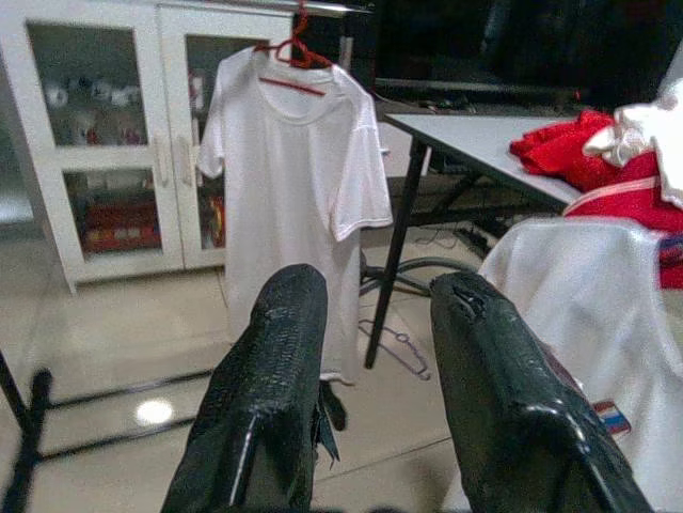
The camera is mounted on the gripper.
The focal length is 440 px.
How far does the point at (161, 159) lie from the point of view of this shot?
~125.2 cm.
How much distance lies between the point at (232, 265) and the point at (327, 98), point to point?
~46.1 cm.
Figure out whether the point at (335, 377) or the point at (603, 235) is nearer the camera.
The point at (603, 235).
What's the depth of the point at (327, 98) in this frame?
~77.9 cm.
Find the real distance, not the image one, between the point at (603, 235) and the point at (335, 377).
~87.2 cm.
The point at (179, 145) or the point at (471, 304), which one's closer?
The point at (471, 304).
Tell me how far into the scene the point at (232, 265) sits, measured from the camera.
~103.1 cm.
